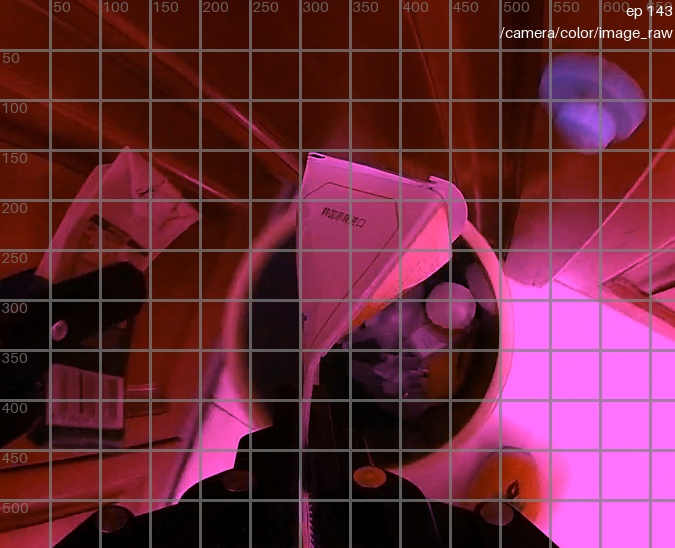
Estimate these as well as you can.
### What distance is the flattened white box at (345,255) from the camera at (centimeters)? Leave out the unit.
11.2

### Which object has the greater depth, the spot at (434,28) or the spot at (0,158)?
spot at (0,158)

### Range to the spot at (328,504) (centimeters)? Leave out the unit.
7.3

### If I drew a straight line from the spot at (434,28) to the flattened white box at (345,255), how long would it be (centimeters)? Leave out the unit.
14.6

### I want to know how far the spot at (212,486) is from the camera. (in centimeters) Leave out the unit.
7.3

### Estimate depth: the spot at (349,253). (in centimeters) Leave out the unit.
11.2

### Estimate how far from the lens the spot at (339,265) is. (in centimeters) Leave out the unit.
11.2

